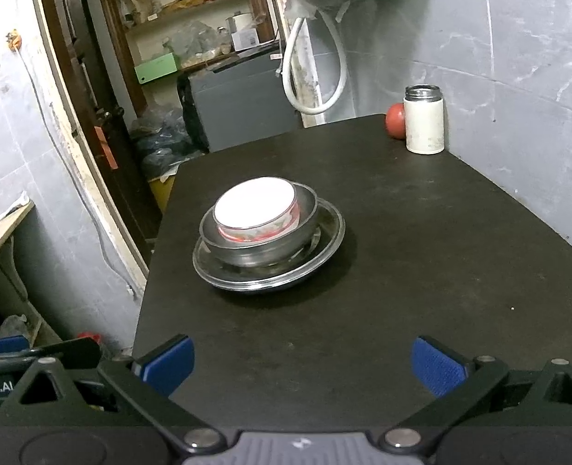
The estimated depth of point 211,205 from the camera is 0.53 meters.
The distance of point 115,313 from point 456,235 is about 1.28 meters.
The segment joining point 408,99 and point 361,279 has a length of 0.34 meters.
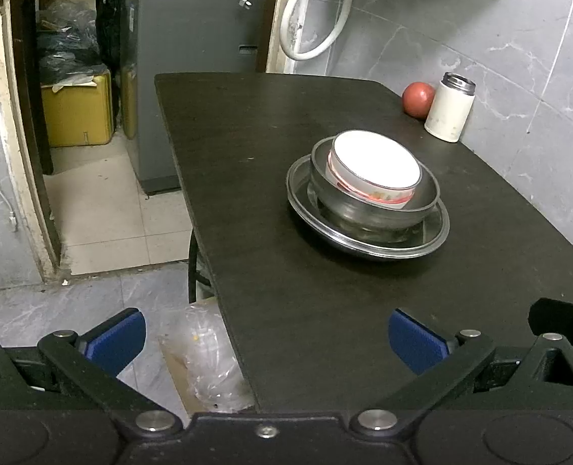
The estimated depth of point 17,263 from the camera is 0.99 meters.
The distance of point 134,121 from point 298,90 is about 0.93 meters.
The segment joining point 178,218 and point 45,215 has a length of 0.54 meters.
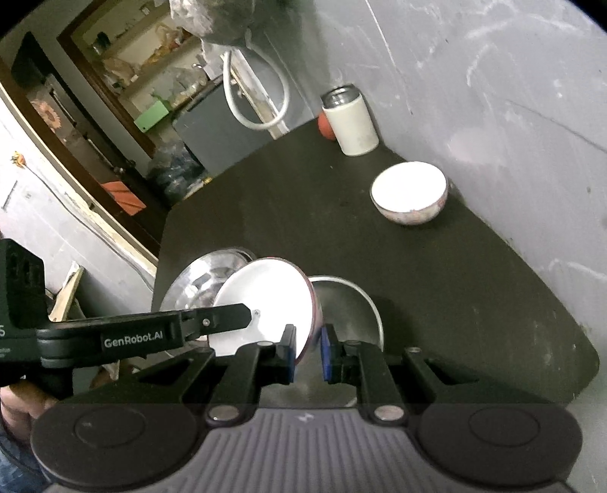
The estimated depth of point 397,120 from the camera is 0.33 meters.
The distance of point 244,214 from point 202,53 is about 1.84 meters.
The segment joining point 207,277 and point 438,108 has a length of 0.35 meters.
